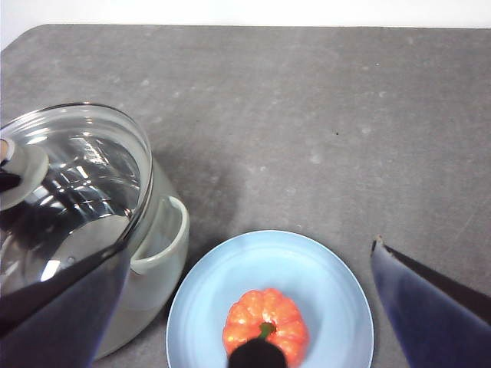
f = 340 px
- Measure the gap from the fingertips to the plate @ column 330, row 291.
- 25.9 centimeters
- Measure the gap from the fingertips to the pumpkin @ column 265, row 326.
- 19.3 centimeters
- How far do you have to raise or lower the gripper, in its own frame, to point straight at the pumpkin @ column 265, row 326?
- 15.1 centimeters down
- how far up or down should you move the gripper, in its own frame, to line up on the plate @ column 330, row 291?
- 16.5 centimeters down
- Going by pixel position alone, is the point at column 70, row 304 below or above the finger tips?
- below
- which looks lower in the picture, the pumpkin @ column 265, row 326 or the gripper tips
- the pumpkin @ column 265, row 326
